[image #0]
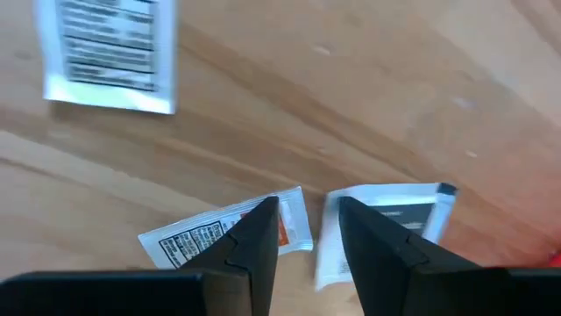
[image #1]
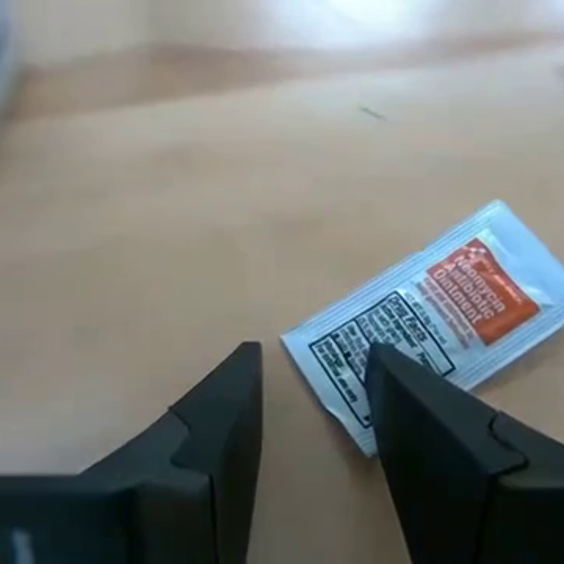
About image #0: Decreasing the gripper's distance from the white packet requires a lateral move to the left.
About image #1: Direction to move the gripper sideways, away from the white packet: left.
